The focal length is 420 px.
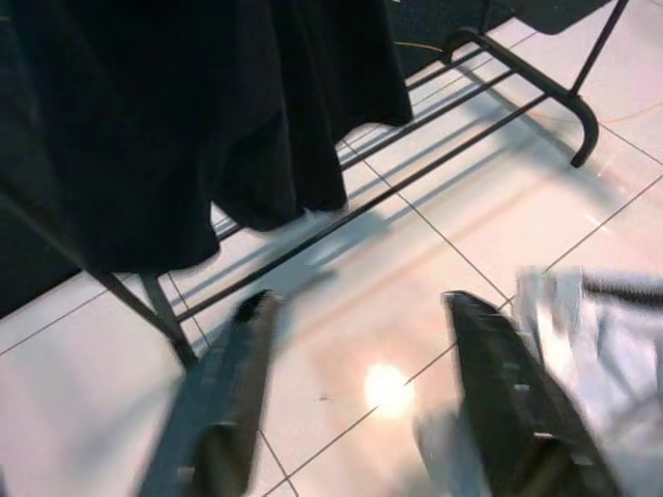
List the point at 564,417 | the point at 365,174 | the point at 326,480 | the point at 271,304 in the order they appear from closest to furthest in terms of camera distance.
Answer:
the point at 564,417 → the point at 271,304 → the point at 326,480 → the point at 365,174

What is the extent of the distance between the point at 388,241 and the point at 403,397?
323 millimetres

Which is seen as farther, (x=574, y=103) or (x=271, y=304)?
(x=574, y=103)

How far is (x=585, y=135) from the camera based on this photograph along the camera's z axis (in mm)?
977

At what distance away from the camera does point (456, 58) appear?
122.1cm

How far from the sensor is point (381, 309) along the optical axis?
2.835 ft

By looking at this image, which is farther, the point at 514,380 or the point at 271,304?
the point at 271,304

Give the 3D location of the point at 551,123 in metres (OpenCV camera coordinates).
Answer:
(0.551, -0.316, 1.072)

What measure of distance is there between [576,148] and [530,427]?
1136 mm

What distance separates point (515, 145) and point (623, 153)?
0.248m

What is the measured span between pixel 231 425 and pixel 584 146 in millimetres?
1125

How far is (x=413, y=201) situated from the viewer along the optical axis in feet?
3.200

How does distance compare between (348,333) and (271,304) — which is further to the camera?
(348,333)

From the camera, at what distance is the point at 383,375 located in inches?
32.39

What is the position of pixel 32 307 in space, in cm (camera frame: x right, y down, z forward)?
(-65.9, 13.0, 91.6)

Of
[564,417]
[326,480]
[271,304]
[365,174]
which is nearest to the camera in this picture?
[564,417]

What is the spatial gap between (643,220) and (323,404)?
792 millimetres

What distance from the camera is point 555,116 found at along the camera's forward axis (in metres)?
1.084

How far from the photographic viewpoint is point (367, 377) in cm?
82.3

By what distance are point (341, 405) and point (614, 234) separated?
684 mm

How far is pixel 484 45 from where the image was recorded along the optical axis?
1075 millimetres

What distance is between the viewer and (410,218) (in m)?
0.952

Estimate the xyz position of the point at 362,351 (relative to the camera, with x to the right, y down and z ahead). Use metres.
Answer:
(0.053, 0.208, 0.844)
